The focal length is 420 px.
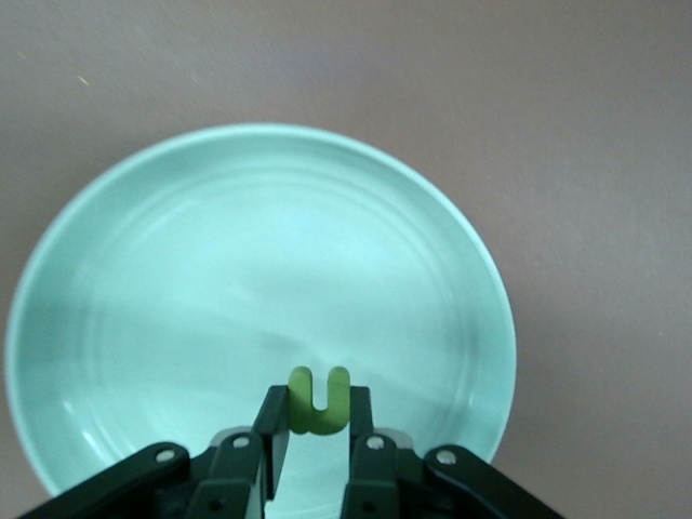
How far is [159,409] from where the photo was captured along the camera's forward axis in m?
0.185

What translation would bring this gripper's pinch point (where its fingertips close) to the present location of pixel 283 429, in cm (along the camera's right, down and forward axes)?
(-1.2, -0.1, -1.7)

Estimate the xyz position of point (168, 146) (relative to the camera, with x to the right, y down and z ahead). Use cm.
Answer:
(-6.4, -4.0, 14.7)

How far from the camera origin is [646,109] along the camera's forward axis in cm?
18.4

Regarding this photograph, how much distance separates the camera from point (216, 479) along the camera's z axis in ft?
0.331

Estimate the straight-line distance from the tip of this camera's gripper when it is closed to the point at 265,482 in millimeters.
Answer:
43

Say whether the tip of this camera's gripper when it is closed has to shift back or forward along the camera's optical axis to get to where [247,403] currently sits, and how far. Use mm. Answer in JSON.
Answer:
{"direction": "forward", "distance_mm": 24}

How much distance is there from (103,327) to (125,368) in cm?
2.1

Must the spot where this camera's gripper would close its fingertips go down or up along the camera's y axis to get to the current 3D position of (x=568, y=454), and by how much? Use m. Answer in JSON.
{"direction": "down", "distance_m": 0.039}

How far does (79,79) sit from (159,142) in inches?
1.51

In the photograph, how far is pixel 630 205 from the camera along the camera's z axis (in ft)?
0.627

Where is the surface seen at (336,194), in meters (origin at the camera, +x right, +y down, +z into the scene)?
(-0.005, -0.027, 0.169)

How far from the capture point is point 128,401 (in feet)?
0.598

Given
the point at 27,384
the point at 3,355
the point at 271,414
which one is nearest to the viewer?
the point at 271,414

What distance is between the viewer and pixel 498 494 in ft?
0.315

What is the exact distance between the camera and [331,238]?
0.582 ft

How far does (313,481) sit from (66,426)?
0.358 ft

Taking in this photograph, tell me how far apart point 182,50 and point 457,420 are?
0.195 metres

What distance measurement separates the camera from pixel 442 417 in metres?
0.189

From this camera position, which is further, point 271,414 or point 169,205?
point 169,205

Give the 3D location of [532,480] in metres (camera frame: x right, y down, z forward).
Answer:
(0.094, 0.112, 0.212)

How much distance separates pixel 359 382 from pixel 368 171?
94 mm

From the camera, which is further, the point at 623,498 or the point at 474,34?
the point at 623,498

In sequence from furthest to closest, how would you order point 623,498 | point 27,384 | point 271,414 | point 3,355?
point 623,498
point 3,355
point 27,384
point 271,414

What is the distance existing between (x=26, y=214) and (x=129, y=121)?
2.31 inches

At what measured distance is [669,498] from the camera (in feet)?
0.721

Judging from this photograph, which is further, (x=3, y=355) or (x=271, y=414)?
(x=3, y=355)
